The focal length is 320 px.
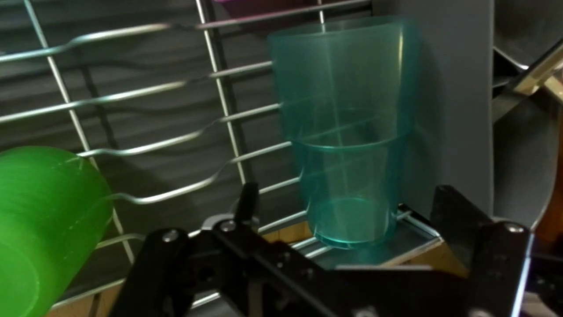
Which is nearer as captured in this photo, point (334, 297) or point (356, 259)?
point (334, 297)

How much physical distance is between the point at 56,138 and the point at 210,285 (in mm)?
165

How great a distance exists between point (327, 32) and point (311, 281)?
0.123 m

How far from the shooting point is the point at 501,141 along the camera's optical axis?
21.5 cm

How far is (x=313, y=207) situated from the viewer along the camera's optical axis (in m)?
0.221

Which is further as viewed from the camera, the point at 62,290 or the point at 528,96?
the point at 528,96

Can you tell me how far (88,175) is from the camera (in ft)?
0.623

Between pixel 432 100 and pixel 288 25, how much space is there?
116mm

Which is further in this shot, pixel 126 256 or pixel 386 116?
pixel 126 256

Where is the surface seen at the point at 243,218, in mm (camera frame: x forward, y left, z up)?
(124, 16, -23)

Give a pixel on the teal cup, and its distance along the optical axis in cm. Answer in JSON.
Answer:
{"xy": [347, 132], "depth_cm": 18.6}

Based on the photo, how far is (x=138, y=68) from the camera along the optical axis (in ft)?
0.714

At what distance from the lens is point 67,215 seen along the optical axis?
153mm

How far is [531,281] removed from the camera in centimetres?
11.3

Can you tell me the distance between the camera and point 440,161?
0.216m

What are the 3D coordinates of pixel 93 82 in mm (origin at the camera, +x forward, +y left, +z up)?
(211, 124, 51)

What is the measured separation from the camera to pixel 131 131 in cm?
22.6

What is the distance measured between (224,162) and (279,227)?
0.230 feet
